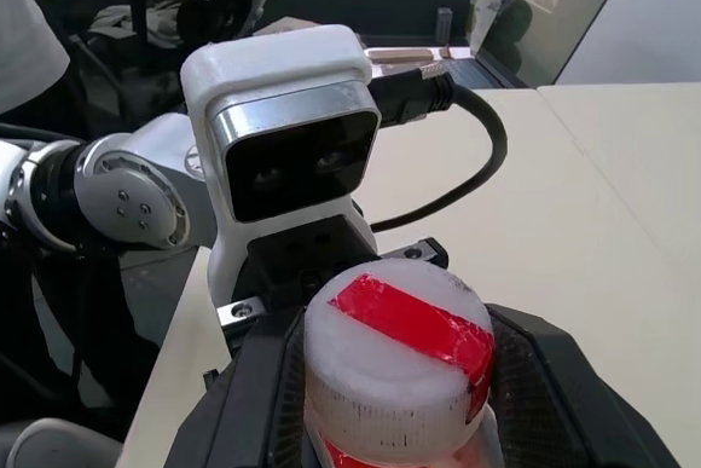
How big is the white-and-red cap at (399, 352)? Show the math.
Real size ≈ 4.0 cm
Edge pixels: (399, 260), (399, 466)
Apparent size = 466 - 260 = 206 px
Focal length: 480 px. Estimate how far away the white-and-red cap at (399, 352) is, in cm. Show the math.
Depth = focal length · real size / apparent size = 480 · 4.0 / 206 = 9.3 cm
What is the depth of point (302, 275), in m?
0.146
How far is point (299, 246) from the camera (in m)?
0.151
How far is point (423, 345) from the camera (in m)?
0.085
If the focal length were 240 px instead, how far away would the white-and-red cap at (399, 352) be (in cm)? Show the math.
Depth = focal length · real size / apparent size = 240 · 4.0 / 206 = 4.7 cm
